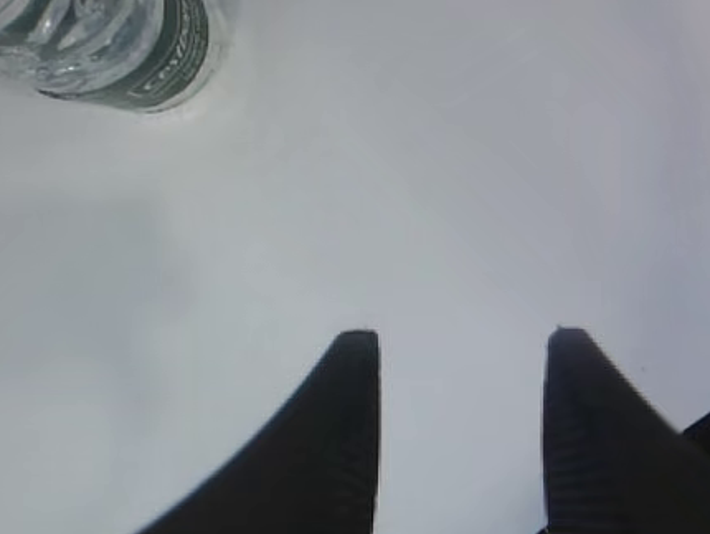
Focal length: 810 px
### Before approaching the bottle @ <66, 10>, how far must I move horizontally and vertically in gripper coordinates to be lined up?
left 10.8 cm, up 3.3 cm

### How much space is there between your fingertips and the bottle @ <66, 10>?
approx. 16.8 cm

